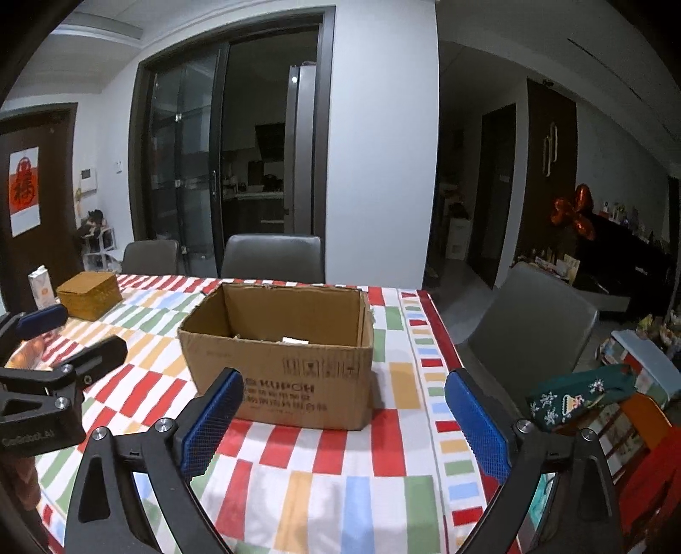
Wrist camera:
Of the spot at pixel column 531, row 188 and the spot at pixel column 288, row 402, the camera is farther from the spot at pixel column 531, row 188.
As for the spot at pixel column 478, row 217 and the spot at pixel column 390, row 130, the farther away is the spot at pixel column 478, row 217.
The spot at pixel column 549, row 422 has a depth from the camera of 15.2 in.
